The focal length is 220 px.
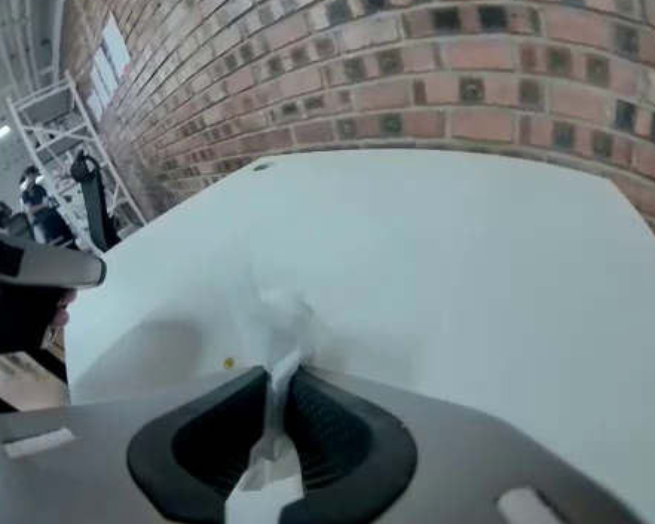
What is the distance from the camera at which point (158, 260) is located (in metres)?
0.250

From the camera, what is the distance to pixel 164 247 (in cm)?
27.7

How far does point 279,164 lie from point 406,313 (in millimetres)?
468

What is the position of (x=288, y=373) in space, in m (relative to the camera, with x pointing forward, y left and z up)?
(0.097, 0.016, -0.052)

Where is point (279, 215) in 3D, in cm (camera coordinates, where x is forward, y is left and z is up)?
(28.9, 6.2, 6.2)

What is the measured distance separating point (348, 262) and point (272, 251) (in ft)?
0.268

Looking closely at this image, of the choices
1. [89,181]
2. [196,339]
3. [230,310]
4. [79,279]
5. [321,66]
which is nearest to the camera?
[79,279]

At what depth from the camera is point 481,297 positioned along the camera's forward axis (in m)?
0.153

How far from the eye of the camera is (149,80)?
57.2cm

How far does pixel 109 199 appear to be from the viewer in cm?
153.5

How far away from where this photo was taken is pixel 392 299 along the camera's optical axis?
0.540ft

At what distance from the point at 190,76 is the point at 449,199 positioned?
32.50 inches

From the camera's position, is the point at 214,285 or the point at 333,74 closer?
the point at 214,285

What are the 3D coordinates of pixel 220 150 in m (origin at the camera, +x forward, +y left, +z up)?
(0.686, 0.372, 0.408)

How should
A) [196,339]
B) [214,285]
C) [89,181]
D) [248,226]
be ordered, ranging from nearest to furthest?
[196,339] < [214,285] < [248,226] < [89,181]

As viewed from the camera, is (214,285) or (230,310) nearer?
(230,310)

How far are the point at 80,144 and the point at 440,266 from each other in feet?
9.948

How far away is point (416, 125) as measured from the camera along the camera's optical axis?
39.6 centimetres

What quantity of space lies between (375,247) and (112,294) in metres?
0.323

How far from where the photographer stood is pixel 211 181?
33.05 inches

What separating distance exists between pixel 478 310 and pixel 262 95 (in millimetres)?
636

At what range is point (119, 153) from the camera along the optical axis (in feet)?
3.872

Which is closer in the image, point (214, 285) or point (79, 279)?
point (79, 279)
